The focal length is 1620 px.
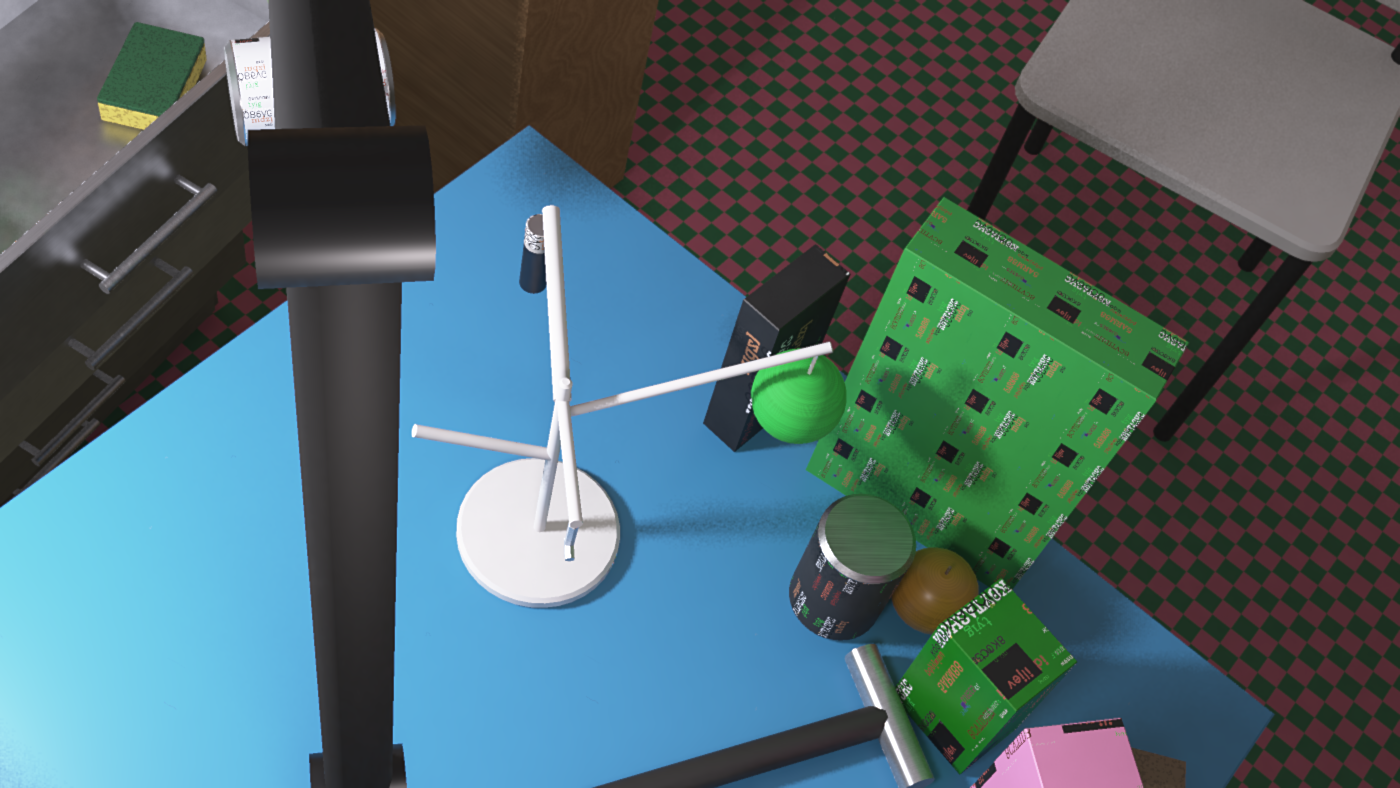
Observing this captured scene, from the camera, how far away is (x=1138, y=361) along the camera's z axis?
1.065 m

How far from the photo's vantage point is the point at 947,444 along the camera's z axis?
120.5 centimetres

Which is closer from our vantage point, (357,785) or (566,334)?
(357,785)

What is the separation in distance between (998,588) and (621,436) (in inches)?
13.40

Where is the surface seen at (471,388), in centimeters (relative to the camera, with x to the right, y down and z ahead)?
(-18.7, -0.4, 132.3)

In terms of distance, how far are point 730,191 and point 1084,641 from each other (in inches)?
50.28

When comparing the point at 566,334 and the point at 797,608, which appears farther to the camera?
the point at 797,608

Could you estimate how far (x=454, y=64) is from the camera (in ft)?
6.644

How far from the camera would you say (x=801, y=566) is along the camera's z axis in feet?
4.033

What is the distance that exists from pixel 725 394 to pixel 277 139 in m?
0.777

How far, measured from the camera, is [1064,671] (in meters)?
1.128

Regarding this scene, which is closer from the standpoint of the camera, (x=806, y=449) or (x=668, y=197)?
(x=806, y=449)

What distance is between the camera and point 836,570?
3.837 feet

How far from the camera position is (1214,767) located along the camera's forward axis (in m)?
1.252

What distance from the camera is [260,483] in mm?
1245

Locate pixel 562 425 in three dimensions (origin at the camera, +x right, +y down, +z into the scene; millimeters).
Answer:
(-92, 21, 1077)

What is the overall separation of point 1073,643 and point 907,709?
15.8 cm

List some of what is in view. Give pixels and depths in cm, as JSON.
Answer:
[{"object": "can", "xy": [851, 566], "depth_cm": 116.7}, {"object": "battery", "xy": [533, 257], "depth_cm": 117.5}]
